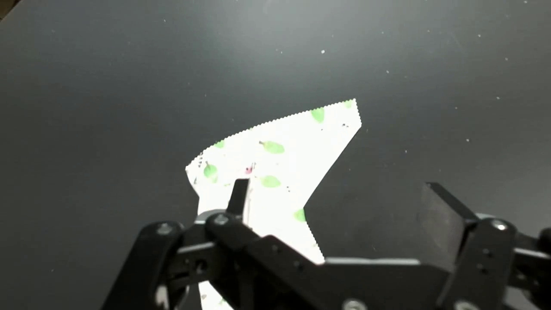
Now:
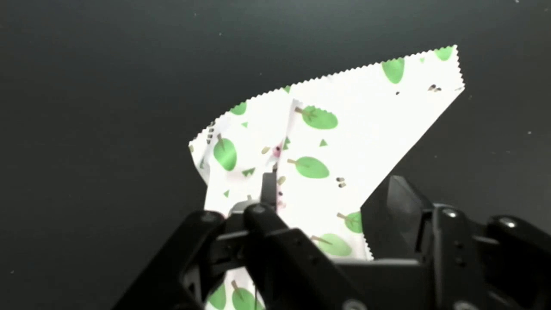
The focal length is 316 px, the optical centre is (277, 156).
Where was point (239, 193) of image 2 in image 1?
[221, 200]
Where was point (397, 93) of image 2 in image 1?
[321, 129]
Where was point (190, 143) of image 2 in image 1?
[186, 167]
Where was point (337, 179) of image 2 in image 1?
[287, 187]
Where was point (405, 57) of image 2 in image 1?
[324, 107]
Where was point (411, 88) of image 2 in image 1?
[330, 126]
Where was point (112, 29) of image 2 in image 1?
[133, 94]
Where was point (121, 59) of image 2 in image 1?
[138, 113]
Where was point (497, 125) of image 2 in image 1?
[385, 147]
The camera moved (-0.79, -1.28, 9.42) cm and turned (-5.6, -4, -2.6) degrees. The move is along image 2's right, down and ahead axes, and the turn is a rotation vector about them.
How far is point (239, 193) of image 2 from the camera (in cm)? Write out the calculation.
Match in image 1: (221, 200)
Lens distortion: small
Corrected for the turn = (221, 200) rotated by (5.6, 4, 2.6) degrees = (243, 167)
Shift in y = 167 - 193 = -26 px
Pixels from centre = 167 - 156 = 11 px
Depth = (focal length * move down - pixels from centre * move ahead) / shift = (316 * (-1.28) - 11 * 9.42) / (-26) = (-404.48 - 103.62) / (-26) = -508.1 / (-26) = 19.5 cm
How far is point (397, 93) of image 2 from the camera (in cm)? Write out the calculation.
Match in image 1: (321, 129)
Lens distortion: small
Corrected for the turn = (321, 129) rotated by (5.6, 4, 2.6) degrees = (346, 100)
Shift in x = 346 - 397 = -51 px
Pixels from centre = 346 - 277 = 69 px
Depth = (focal length * move right - pixels from centre * move ahead) / shift = (316 * (-0.79) - 69 * 9.42) / (-51) = (-249.64 - 649.98) / (-51) = -899.62 / (-51) = 17.6 cm
